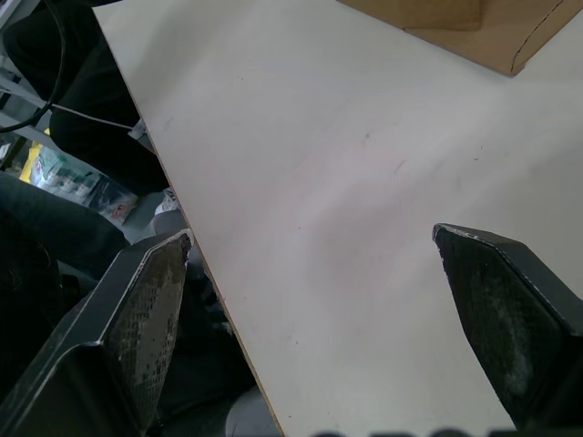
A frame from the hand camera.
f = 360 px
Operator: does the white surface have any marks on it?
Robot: yes, there are a few small dark specks and scuffs on it.
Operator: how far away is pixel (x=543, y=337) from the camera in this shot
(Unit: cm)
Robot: I'd say 6.2cm.
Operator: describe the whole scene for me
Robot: a pale tabletop with a few scuffs fills most of the view, and a brown cardboard-looking piece pokes in at the top. two dark gripper fingers reach in from the lower left and right. past the table's edge on the left it's dim, with dark clothing, a cable and a shiny plastic bag with some yellow on it.
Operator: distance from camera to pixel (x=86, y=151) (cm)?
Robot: Close to 88.1cm.
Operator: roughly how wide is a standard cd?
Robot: a standard cd is about 12 centimeters across.
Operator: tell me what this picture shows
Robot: a mostly bare white tabletop seen from above between two dark gripper fingers, with part of something brown that looks like cardboard at the top.
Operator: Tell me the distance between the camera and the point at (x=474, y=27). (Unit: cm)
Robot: I'd say 17.8cm.
